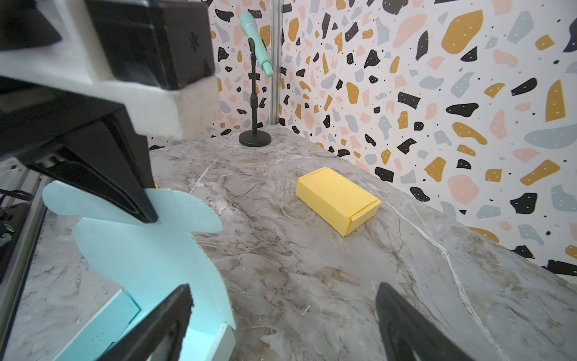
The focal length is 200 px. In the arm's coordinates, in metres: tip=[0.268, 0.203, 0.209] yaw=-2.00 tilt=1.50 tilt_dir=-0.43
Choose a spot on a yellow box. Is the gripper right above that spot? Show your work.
Yellow box: at (339, 201)
Where the gripper would land: below the image
Error right in the image: about 0.127 m
Error up in the image: about 0.272 m
Image right, in the arm's axes = (cos(yaw), sin(yaw)) = (cos(-2.00), sin(-2.00)) = (-0.416, -0.909)
Image up, in the arm's axes = (-sin(yaw), cos(yaw)) = (0.909, -0.416)
Move = error right * image right + error up * image up = 0.127 * (-0.416, -0.909) + 0.272 * (0.909, -0.416) = (0.194, -0.229) m
New position = tip + move = (0.268, 0.203) + (0.194, -0.229) = (0.462, -0.026) m
Distance to move = sqrt(0.194^2 + (-0.229)^2) = 0.300 m
Lined up (within 0.02 m)? 0.300 >= 0.02, so no
